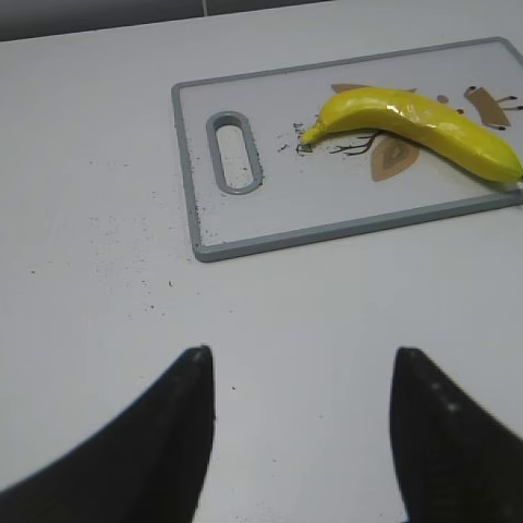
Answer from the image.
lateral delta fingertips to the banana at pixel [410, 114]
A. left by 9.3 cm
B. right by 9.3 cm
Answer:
B
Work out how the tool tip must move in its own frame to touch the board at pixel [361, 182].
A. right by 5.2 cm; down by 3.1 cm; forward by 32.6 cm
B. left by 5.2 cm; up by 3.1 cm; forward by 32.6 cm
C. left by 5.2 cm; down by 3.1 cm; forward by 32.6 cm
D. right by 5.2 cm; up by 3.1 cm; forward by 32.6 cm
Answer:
A
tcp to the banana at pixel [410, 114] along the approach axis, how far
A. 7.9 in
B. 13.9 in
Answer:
B
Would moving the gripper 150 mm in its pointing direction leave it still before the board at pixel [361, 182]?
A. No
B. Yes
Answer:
B
